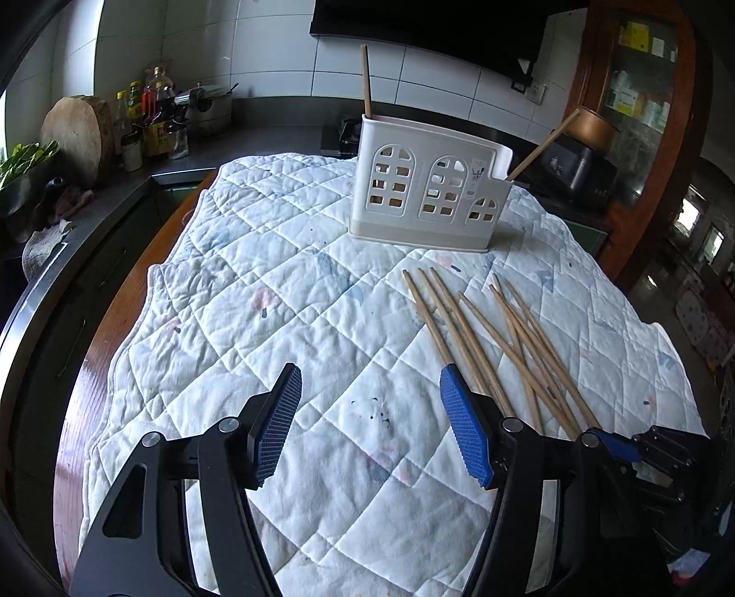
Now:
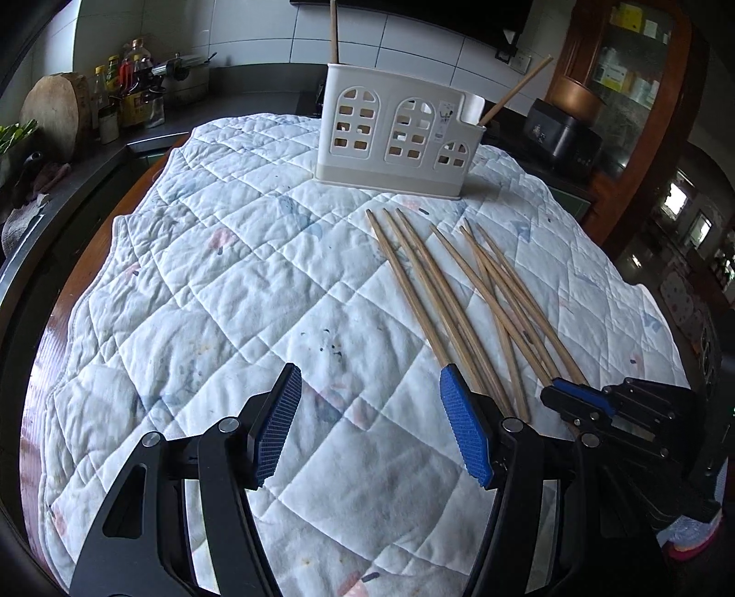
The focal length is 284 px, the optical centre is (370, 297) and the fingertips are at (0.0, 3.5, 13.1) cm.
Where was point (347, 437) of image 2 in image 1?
[395, 493]
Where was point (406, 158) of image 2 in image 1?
[439, 215]
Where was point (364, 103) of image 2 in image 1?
[399, 161]
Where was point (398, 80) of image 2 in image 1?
[433, 138]
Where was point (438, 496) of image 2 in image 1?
[471, 538]
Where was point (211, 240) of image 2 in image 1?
[253, 300]
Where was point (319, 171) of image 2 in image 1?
[354, 227]
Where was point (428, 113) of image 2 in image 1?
[461, 171]
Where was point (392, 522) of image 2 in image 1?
[432, 561]
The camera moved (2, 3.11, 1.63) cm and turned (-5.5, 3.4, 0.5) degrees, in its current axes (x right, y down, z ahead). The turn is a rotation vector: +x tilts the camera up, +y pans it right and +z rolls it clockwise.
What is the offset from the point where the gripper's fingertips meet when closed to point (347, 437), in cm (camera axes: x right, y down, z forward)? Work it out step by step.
Match in image 1: (395, 493)
Lens distortion: too large to triangulate
Estimated depth ≈ 14.0 cm
Right of the camera ≈ -1.3 cm
Down from the camera ≈ 7.6 cm
Offset = (right, down, depth) - fingertips = (-1.3, 7.6, 14.0) - (0.0, 3.5, 13.1) = (-1.3, 4.1, 0.9) cm
Between the fingers? no
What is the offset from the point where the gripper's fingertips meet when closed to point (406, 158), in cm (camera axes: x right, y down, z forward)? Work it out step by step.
Match in image 1: (439, 215)
Lens distortion: too large to triangulate
Estimated depth ≈ 29.1 cm
Right of the camera ≈ 4.0 cm
Down from the camera ≈ -15.6 cm
Offset = (right, down, depth) - fingertips = (4.0, -15.6, 29.1) - (0.0, 3.5, 13.1) = (4.0, -19.1, 16.0) cm
Between the fingers? no
